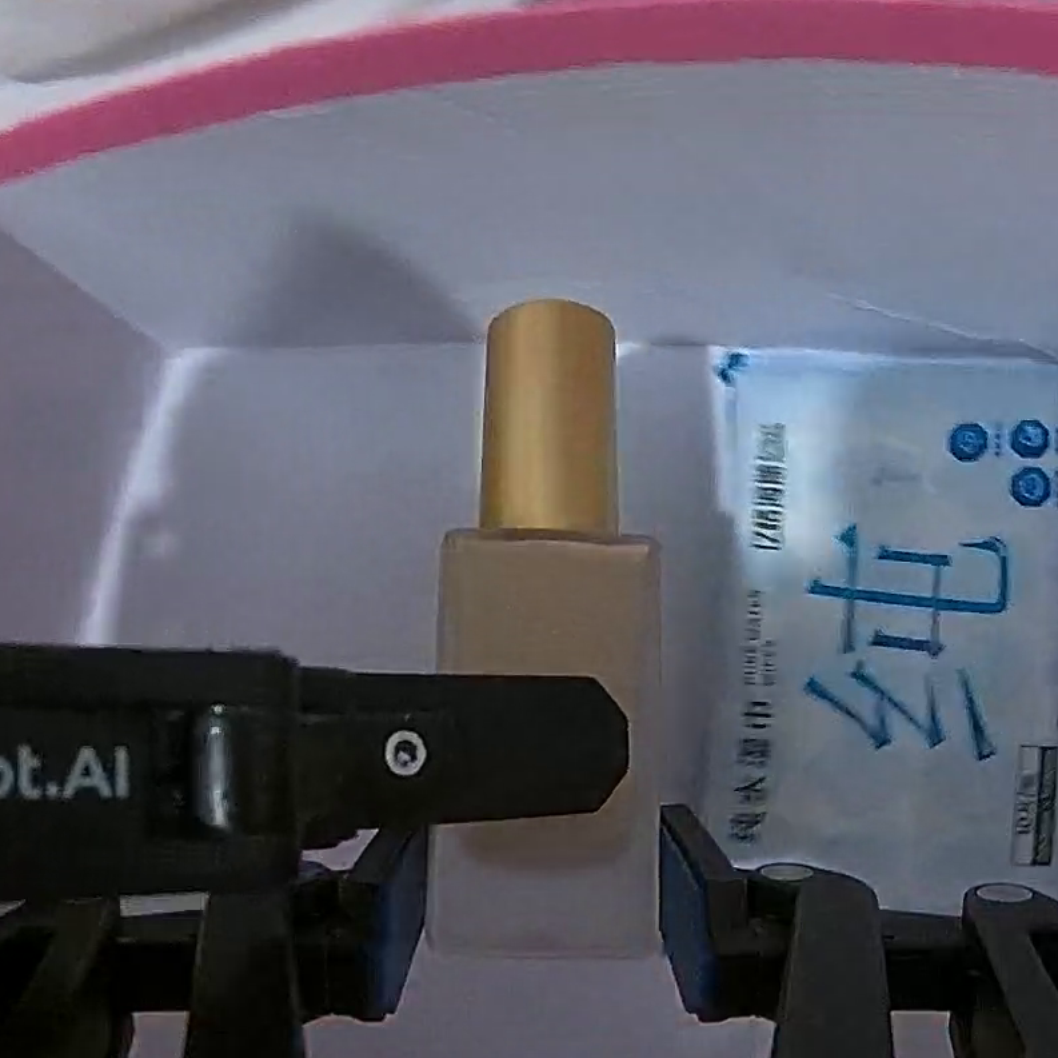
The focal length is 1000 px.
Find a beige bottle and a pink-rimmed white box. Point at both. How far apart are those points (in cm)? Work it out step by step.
Beige bottle: pixel (549, 618), depth ≈ 13.8 cm
Pink-rimmed white box: pixel (815, 34), depth ≈ 12.2 cm
Offset in the image plane ≈ 9.3 cm
Depth offset = 13.8 - 12.2 = 1.6 cm
Straight-line distance = √(offset in the image plane² + depth offset²) = √(9.3² + 1.6²) = 9.4 cm
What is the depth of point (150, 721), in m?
0.067
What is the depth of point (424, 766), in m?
0.098
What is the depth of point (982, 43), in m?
0.113
